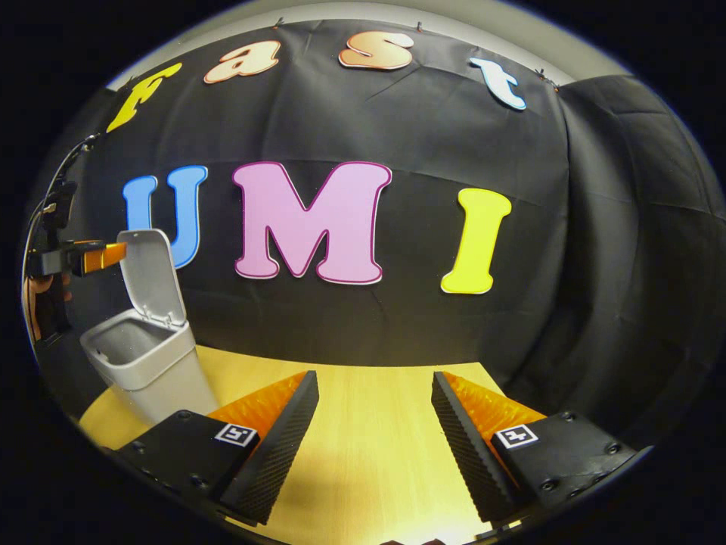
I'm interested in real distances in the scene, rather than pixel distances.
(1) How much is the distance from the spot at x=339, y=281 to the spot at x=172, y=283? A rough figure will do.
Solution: approx. 34 cm
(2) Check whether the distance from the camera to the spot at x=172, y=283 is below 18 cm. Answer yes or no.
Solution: no
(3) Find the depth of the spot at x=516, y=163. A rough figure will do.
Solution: approx. 45 cm
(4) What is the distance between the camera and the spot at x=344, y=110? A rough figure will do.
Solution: approx. 40 cm
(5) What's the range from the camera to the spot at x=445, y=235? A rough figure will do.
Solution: approx. 50 cm
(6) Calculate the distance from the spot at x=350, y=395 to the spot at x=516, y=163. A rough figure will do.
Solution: approx. 79 cm
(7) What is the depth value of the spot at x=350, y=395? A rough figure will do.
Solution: approx. 53 cm
